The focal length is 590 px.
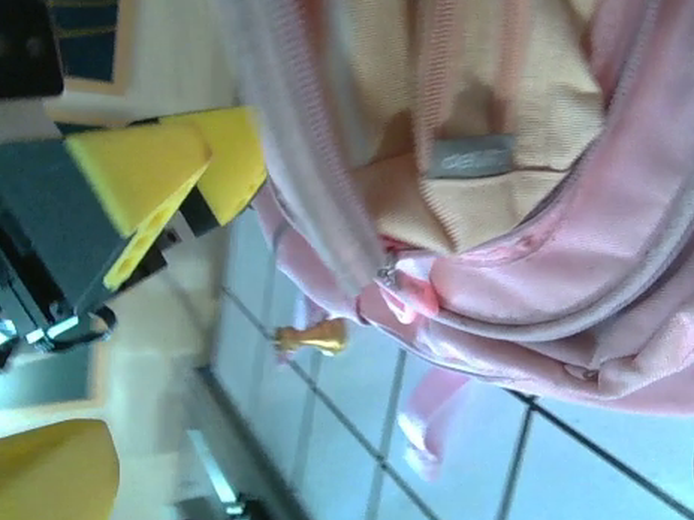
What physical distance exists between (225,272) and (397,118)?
1.685ft

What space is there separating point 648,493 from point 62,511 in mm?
219

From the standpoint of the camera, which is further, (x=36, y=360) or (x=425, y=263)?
(x=36, y=360)

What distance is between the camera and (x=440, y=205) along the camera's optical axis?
0.505 feet

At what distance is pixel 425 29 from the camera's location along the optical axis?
13.3 centimetres

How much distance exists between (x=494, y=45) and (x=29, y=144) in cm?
14.4

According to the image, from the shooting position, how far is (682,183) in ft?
0.491

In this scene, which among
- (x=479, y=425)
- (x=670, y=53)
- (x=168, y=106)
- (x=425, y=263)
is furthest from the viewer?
(x=168, y=106)

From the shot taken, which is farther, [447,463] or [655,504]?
[447,463]

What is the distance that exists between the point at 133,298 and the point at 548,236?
574 millimetres

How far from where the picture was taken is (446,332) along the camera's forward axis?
0.235 m

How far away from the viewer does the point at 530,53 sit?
140mm

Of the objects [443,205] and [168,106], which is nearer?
[443,205]

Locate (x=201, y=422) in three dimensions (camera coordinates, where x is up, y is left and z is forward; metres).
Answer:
(-0.184, 0.165, 0.695)

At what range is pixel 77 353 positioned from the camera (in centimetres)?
66.1

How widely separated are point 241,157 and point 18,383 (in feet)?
1.674

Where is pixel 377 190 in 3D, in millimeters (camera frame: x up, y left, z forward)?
(18, -8, 155)

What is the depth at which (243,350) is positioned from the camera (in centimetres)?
59.9

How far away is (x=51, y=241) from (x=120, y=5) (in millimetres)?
451

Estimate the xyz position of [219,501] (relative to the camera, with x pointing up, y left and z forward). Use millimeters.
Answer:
(-254, 134, 646)

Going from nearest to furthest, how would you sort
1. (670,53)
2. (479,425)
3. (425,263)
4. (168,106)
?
1. (670,53)
2. (425,263)
3. (479,425)
4. (168,106)

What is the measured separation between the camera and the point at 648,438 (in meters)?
0.226

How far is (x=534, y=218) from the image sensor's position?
167 millimetres
